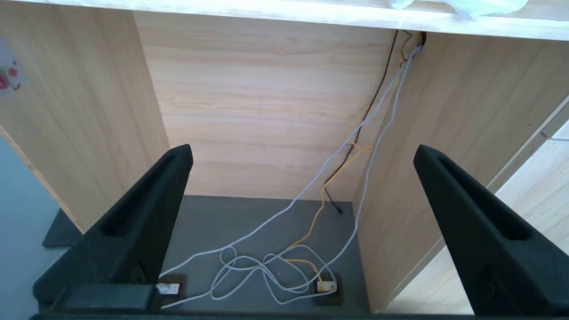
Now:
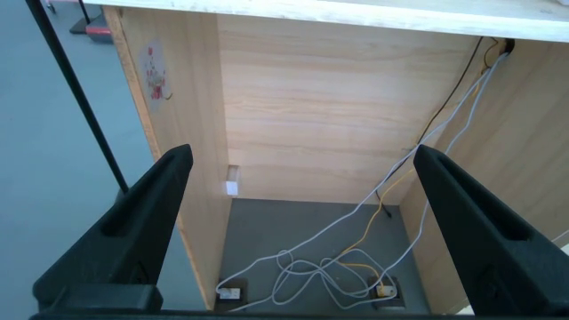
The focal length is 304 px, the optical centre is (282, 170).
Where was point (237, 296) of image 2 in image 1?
[176, 291]
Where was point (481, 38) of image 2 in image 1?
[396, 32]
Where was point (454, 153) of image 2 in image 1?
[385, 146]
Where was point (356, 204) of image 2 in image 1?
[307, 201]
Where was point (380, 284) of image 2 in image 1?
[319, 279]
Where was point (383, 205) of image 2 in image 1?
[333, 201]
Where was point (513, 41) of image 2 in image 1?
[425, 34]
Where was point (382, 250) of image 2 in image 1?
[328, 246]
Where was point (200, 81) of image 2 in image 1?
[99, 75]
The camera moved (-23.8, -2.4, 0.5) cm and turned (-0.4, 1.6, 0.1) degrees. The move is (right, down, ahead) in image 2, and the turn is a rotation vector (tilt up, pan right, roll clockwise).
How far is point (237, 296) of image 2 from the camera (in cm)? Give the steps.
Match in image 1: (176, 291)
Lens distortion: small
Corrected for the turn = (176, 291) rotated by (0.4, -1.6, -0.1) degrees = (167, 290)
Shift in x = 167 − 237 = -70 px
Pixels from centre = 167 − 282 = -115 px
Depth = (focal length × move right − pixels from centre × move ahead) / shift = (304 × (-23.8) − (-115) × 0.5) / (-70) = (-7235.2 − (-57.5)) / (-70) = -7177.7 / (-70) = 102.5 cm
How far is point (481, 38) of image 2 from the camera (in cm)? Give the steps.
Match in image 1: (396, 32)
Lens distortion: small
Corrected for the turn = (396, 32) rotated by (0.4, -1.6, -0.1) degrees = (387, 31)
Shift in x = 387 − 481 = -94 px
Pixels from centre = 387 − 282 = 105 px
Depth = (focal length × move right − pixels from centre × move ahead) / shift = (304 × (-23.8) − 105 × 0.5) / (-94) = (-7235.2 − 52.5) / (-94) = -7287.7 / (-94) = 77.5 cm
